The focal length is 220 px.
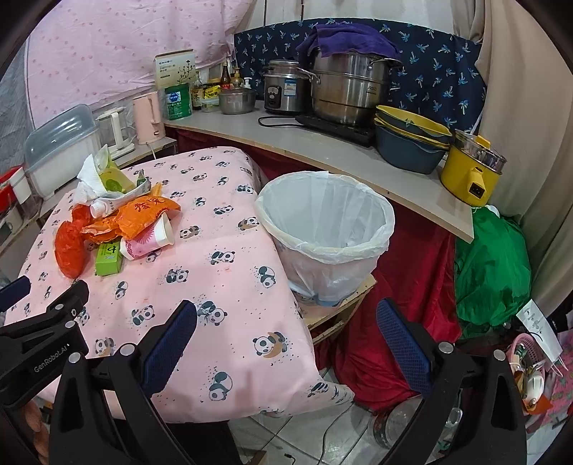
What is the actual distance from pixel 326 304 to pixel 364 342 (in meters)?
0.444

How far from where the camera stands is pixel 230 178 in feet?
1.557

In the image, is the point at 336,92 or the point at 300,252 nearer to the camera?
the point at 300,252

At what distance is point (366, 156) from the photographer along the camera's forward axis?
0.564m

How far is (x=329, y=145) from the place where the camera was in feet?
1.971

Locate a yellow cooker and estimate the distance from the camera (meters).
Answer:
[473, 168], 0.373 meters

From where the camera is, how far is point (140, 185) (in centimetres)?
35.2

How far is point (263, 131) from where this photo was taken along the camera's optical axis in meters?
0.668

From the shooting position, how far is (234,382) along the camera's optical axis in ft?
0.615

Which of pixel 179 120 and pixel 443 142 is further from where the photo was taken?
pixel 179 120

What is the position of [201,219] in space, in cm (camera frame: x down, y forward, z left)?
(-3.8, 37.1, 15.3)

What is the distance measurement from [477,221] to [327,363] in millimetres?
811

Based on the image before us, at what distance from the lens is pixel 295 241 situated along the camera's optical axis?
1.041ft

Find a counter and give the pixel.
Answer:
[322, 143]

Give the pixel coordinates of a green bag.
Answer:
[494,265]

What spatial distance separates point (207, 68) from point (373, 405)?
1985mm

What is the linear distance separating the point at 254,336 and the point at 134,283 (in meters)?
0.196

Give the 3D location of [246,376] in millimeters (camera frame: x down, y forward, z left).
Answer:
(139, 194, 43)

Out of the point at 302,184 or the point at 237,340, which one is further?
the point at 302,184

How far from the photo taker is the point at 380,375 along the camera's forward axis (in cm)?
64.6
